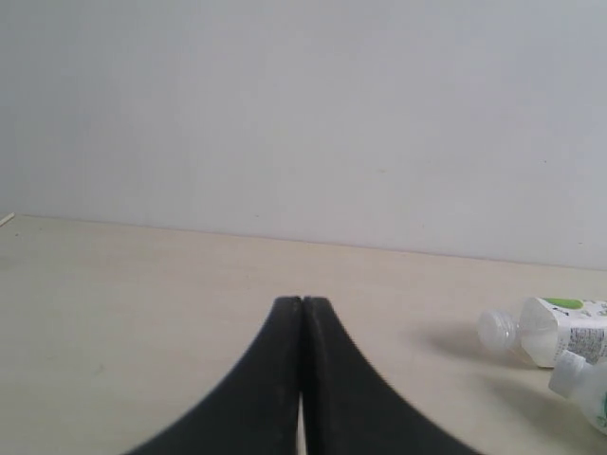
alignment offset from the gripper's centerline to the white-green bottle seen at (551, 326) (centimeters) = right 25, down 21
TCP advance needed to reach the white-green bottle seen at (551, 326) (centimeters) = 30
